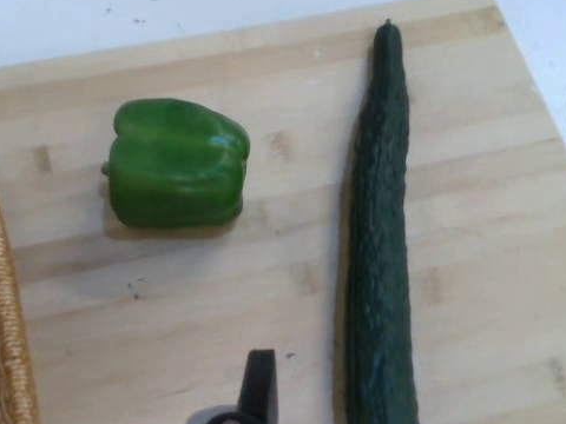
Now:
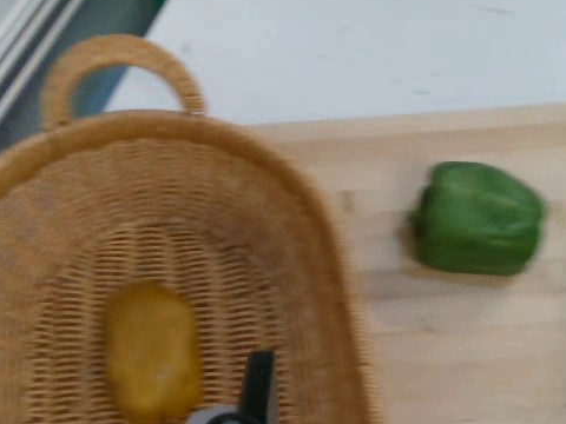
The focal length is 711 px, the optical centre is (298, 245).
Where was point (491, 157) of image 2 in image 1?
[207, 90]
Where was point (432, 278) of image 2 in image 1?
[142, 236]
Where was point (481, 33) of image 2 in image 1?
out of view
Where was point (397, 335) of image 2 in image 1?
[103, 307]
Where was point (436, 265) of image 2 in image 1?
[137, 222]
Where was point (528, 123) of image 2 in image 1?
[247, 47]
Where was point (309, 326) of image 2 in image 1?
out of view
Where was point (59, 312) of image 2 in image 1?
out of view
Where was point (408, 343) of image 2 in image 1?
[115, 314]
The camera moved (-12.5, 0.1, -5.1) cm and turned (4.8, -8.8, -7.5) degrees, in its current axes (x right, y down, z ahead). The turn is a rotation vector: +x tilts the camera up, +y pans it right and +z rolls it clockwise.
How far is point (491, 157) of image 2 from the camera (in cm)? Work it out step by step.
Match in image 1: (207, 90)
Lens distortion: small
With the camera's turn undone = (207, 90) rotated by (-4.8, 8.8, 7.5) degrees = (334, 149)
Disparity in x = 334 - 491 = -157 px
Pixels from centre = 334 - 298 = 36 px
Depth = (focal length · move right - pixels from centre · move ahead) / disparity = (711 · (-12.5) - 36 · (-5.1)) / (-157) = (-8887.5 - (-183.6)) / (-157) = -8703.9 / (-157) = 55.4 cm
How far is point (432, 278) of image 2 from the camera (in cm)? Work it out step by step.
Match in image 1: (142, 236)
Lens distortion: small
With the camera's turn undone = (142, 236) rotated by (-4.8, 8.8, 7.5) degrees = (252, 282)
Disparity in x = 252 - 432 = -180 px
Pixels from centre = 252 - 298 = -46 px
Depth = (focal length · move right - pixels from centre · move ahead) / disparity = (711 · (-12.5) - (-46) · (-5.1)) / (-180) = (-8887.5 - 234.6) / (-180) = -9122.1 / (-180) = 50.7 cm
